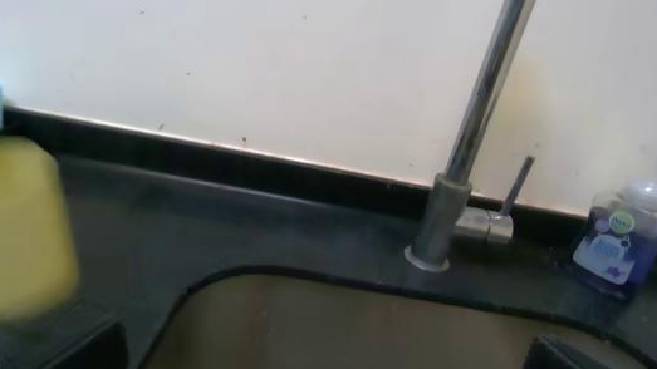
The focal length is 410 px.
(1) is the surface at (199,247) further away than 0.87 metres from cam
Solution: No
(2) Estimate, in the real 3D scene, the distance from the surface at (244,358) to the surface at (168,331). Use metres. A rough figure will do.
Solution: Approximately 0.13 metres.
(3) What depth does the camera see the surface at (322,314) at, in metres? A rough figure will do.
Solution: It's roughly 0.40 metres from the lens.
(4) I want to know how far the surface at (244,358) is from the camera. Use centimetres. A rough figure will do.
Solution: The camera is 40 centimetres from the surface at (244,358).
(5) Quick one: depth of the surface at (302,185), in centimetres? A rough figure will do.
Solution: 51 centimetres, roughly.
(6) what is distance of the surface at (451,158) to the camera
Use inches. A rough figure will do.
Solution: Around 16 inches.
